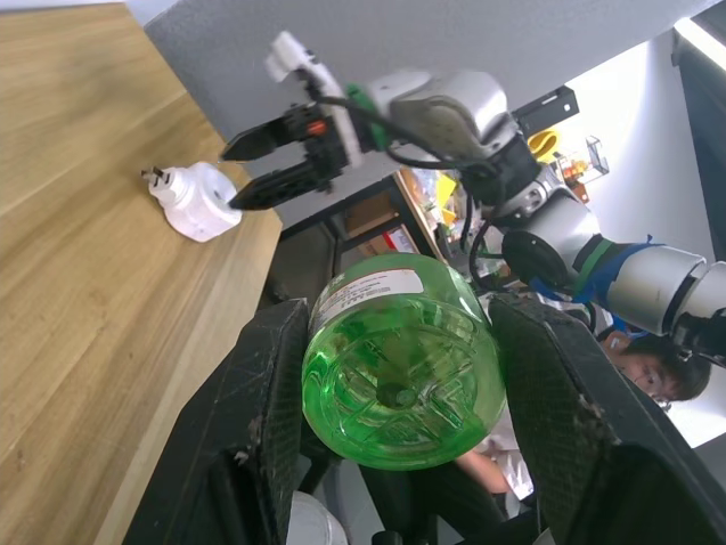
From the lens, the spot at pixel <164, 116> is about 443 mm away.
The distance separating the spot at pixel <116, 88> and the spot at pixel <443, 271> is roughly 403 mm.
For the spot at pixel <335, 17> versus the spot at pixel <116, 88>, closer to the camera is the spot at pixel <116, 88>.
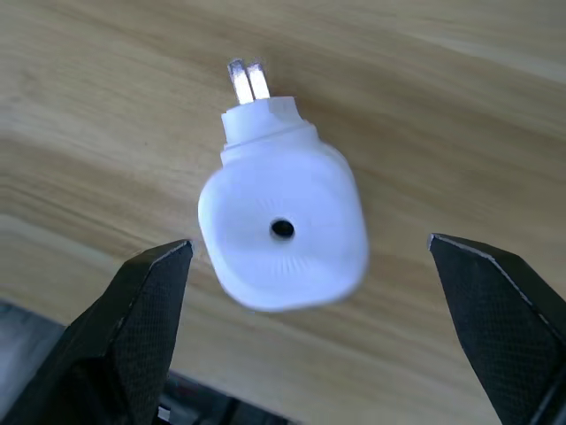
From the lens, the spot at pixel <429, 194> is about 139 mm away.
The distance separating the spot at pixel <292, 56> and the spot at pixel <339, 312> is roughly 115 mm.
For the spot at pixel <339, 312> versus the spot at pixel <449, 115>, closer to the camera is the spot at pixel <449, 115>.
